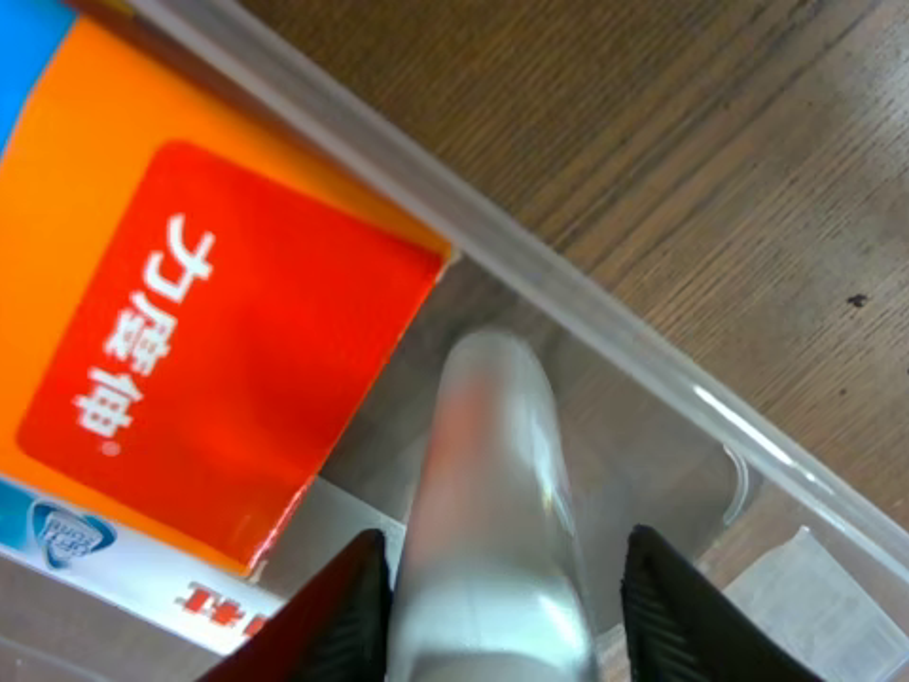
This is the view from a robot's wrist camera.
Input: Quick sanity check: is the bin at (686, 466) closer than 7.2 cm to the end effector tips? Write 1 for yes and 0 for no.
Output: 0
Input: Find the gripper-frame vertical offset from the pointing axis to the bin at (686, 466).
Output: down 5.4 cm
